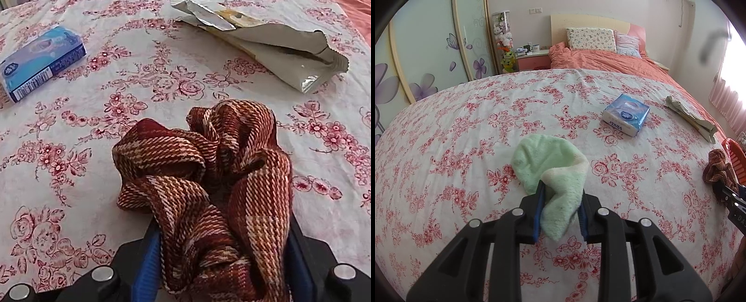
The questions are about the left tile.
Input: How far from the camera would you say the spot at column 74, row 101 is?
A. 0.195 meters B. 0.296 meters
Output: A. 0.195 meters
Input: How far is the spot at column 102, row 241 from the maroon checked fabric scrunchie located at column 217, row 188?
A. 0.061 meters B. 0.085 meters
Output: A. 0.061 meters
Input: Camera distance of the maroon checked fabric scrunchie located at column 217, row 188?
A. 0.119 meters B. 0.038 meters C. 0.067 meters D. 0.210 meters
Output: A. 0.119 meters
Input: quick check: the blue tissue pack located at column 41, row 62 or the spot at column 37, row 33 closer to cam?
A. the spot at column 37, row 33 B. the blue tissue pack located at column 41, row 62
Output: B. the blue tissue pack located at column 41, row 62
